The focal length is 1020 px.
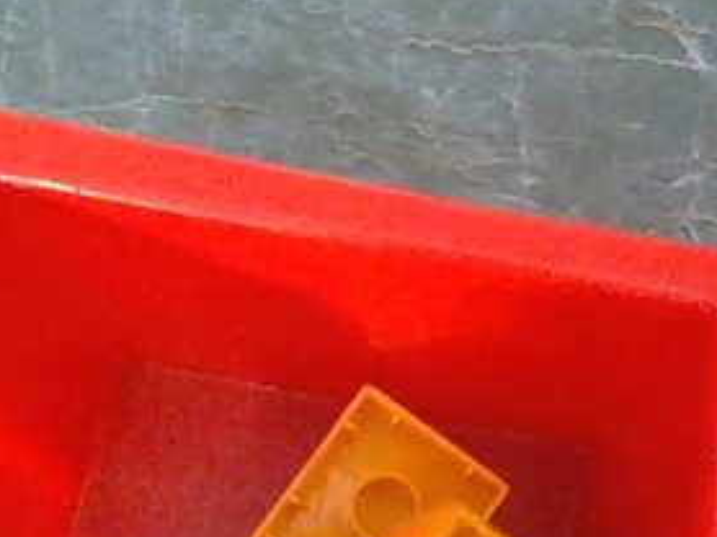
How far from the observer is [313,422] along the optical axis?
20.4cm

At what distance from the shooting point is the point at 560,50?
0.244 metres

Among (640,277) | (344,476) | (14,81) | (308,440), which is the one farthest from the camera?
(14,81)

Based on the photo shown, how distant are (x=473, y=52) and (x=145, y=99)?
0.247 ft

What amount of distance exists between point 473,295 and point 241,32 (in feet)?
0.401

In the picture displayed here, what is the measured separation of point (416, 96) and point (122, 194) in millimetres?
113

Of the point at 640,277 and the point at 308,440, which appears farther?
the point at 308,440

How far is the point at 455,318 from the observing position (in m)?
0.153

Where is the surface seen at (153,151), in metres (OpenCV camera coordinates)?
(-0.027, -0.015, 0.142)

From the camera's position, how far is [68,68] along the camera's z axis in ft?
0.786

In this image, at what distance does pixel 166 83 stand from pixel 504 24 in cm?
7.9

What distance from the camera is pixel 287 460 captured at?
20.1 cm

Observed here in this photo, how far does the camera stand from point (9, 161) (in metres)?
0.141

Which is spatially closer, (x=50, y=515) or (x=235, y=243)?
(x=235, y=243)

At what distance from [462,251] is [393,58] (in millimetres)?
114

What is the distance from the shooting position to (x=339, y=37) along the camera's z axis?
0.244 meters

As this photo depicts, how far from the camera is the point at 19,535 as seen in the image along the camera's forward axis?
16.8 centimetres

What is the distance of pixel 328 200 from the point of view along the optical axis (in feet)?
0.460

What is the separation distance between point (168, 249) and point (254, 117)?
0.093 meters

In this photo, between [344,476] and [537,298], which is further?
[344,476]

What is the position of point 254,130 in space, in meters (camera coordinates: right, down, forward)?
(-0.023, -0.030, 0.234)

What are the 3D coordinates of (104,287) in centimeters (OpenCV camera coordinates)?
(-4.0, 0.3, 16.5)

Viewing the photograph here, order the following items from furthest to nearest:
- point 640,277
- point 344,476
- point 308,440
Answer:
1. point 308,440
2. point 344,476
3. point 640,277
